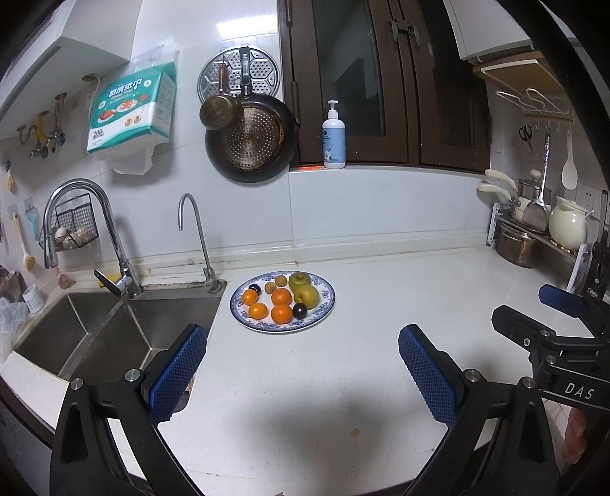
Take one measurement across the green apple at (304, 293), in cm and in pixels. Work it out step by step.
Real size ≈ 5.1 cm
Endpoints: (296, 289), (319, 302)
Size in pixels = √((319 - 296)² + (302 - 289)²) = 26 px
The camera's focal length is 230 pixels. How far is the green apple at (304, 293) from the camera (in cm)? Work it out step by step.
Depth = focal length × real size / size in pixels = 230 × 5.1 / 26 = 45.1 cm
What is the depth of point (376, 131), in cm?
60.3
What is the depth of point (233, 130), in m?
0.47
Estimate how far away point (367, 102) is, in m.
0.56
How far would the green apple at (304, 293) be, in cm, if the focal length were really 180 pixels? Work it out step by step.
Depth = focal length × real size / size in pixels = 180 × 5.1 / 26 = 35.3 cm
